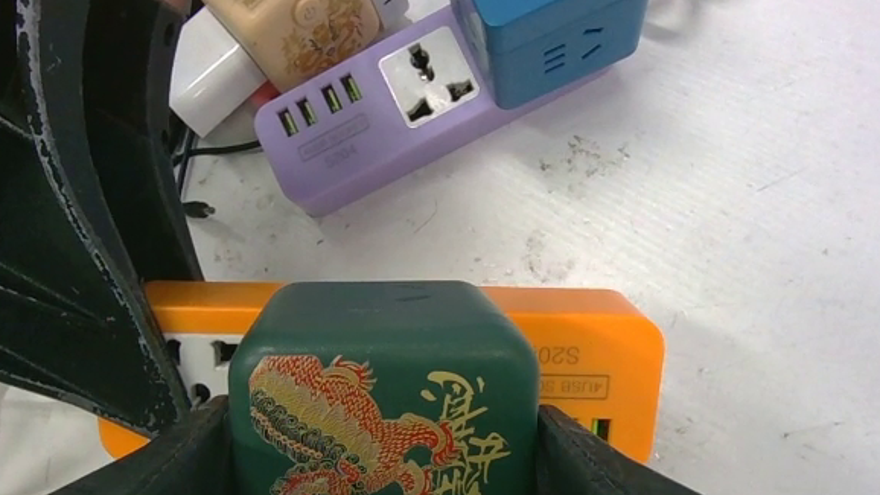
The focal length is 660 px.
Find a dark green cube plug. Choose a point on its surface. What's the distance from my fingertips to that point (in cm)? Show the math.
Where the fingertips would meet: pixel (385, 415), depth ≈ 14.9 cm
Dark green cube plug: pixel (382, 369), depth ≈ 11.4 cm
Forward = object depth - fingertip depth = 11.4 - 14.9 = -3.5 cm
Right of the fingertips ≈ 0.0 cm
Down from the fingertips ≈ -1.2 cm
Total distance = √(forward² + right² + down²) = √((-3.5)² + 0.0² + (-1.2)²) = 3.7 cm
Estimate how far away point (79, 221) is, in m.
0.156
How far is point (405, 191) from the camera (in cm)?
30.9
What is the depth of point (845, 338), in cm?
24.6
